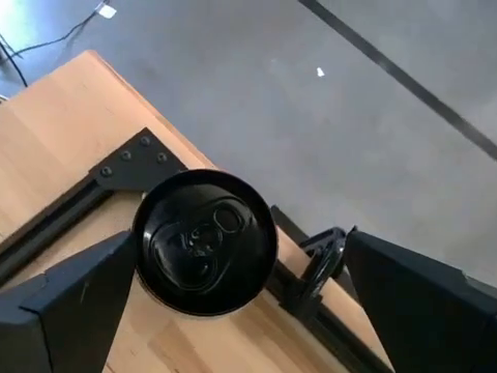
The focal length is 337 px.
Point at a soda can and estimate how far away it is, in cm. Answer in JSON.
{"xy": [205, 242], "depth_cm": 12.1}
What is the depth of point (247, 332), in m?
0.260
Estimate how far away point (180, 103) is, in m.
1.350
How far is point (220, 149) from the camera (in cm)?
129.6
